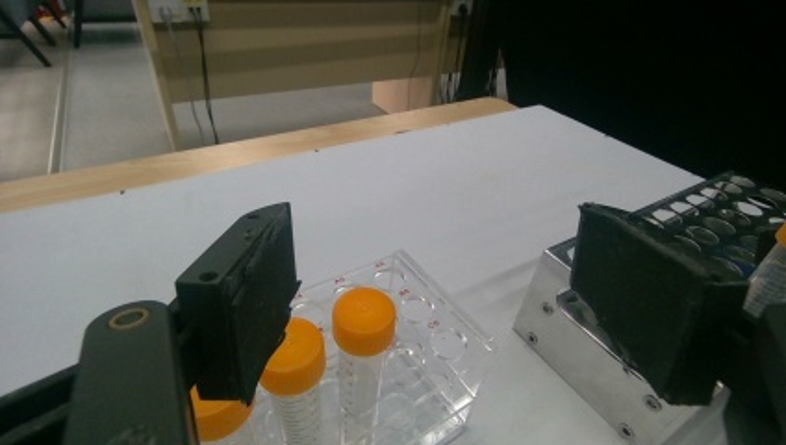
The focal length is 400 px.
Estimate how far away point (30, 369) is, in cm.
22.9
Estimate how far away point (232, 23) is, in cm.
136.3
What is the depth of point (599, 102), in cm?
121.2
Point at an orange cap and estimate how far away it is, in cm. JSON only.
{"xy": [364, 310], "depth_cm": 13.0}
